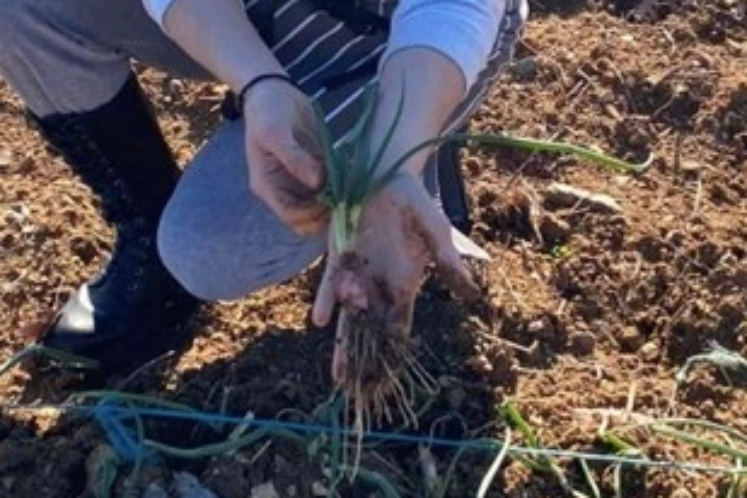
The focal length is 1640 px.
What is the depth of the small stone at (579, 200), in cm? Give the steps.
Edges: (543, 194), (620, 205)
Real size ≈ 14.0 cm
Size in pixels = √((620 - 543)² + (205 - 194)²) = 78 px
Distance from the camera = focal length × real size / size in pixels = 1640 × 14.0 / 78 = 294.4 cm
